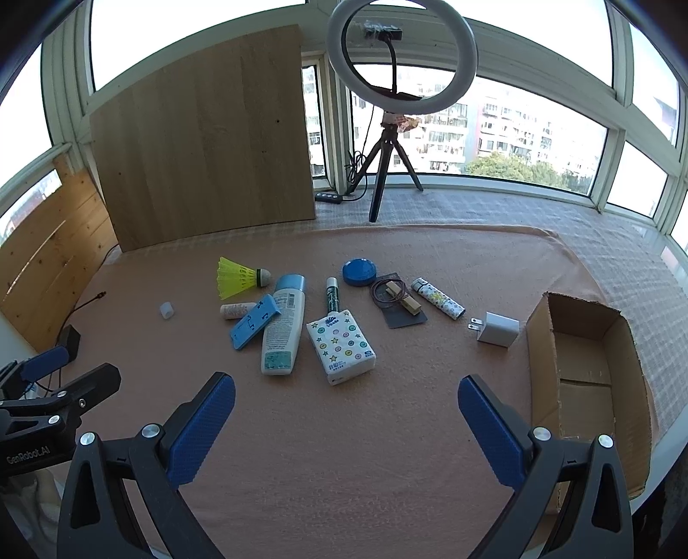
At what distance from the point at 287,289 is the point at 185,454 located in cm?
29.0

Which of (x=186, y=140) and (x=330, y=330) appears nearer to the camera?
(x=330, y=330)

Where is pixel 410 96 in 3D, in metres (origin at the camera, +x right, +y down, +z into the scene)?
(0.114, -0.353, 0.353)

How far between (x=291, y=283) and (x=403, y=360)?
177 mm

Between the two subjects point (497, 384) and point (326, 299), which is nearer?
point (497, 384)

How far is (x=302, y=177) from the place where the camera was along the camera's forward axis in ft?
1.524

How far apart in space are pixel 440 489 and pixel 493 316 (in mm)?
205

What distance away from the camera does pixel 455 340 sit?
308 mm

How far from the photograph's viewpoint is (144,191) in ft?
1.452

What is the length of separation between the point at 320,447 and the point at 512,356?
0.827ft

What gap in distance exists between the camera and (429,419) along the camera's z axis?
0.806ft

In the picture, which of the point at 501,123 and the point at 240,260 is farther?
the point at 501,123

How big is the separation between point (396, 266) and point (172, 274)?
0.417 m

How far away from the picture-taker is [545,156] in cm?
53.2

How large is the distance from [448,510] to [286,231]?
505 millimetres

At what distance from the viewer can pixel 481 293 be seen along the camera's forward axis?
35.6 centimetres

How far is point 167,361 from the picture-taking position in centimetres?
30.7

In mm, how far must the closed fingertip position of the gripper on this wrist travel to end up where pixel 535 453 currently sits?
94

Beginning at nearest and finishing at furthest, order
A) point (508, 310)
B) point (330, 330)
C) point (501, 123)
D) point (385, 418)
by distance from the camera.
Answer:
point (385, 418) → point (330, 330) → point (508, 310) → point (501, 123)

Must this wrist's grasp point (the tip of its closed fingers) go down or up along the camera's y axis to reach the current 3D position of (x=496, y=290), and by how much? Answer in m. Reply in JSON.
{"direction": "up", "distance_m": 0.050}

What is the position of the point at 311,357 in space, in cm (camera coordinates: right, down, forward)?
(-4.0, 6.9, 30.8)

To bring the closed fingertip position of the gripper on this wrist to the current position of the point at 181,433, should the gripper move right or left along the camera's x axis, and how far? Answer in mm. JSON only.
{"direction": "left", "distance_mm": 52}

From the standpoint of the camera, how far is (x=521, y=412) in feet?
0.761

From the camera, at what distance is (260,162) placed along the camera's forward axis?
0.440 metres

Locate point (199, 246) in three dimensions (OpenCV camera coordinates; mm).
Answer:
(-306, -110, 492)

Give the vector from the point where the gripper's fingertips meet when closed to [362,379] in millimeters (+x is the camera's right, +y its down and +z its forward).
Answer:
(18, 53, 154)

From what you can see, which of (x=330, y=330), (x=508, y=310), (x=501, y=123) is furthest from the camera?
(x=501, y=123)
